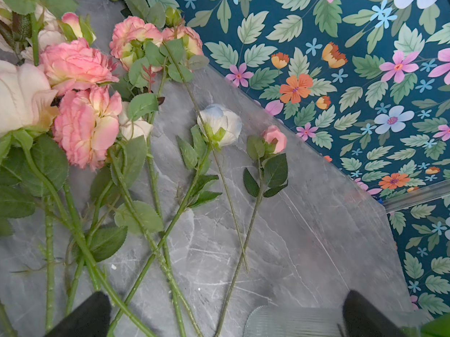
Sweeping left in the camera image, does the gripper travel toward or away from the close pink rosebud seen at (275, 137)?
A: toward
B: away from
B
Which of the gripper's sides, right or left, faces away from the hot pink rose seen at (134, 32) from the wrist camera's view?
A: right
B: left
A
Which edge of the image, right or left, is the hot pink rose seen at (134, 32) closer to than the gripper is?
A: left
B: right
A
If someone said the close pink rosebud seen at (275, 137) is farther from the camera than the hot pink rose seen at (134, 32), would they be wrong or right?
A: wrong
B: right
B
